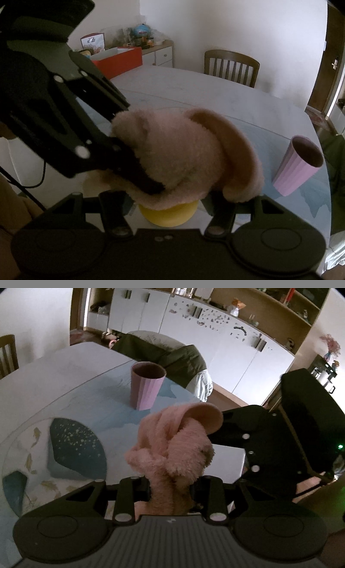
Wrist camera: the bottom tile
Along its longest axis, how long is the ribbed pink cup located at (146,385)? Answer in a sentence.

The object referred to as the ribbed pink cup located at (146,385) is roughly 0.117 m long.

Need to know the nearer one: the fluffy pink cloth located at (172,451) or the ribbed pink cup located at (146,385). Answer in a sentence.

Depth-wise, of the fluffy pink cloth located at (172,451) and the ribbed pink cup located at (146,385), the nearer is the fluffy pink cloth.

